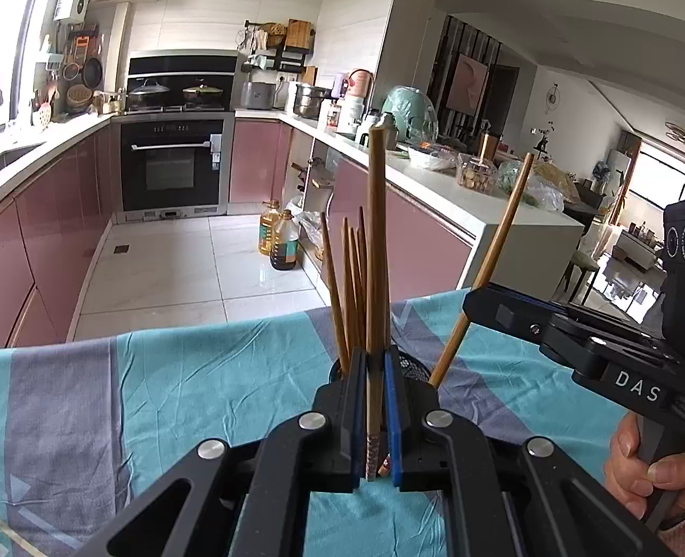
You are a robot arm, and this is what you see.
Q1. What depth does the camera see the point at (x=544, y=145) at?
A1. Roughly 152.5 in

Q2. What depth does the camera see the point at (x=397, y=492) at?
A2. Roughly 10.0 in

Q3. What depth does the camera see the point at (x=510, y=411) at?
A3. Roughly 13.7 in

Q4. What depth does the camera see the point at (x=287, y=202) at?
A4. Roughly 84.3 in

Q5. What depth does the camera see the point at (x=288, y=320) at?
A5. Roughly 16.5 in

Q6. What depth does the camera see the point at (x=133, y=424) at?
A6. Roughly 10.1 in

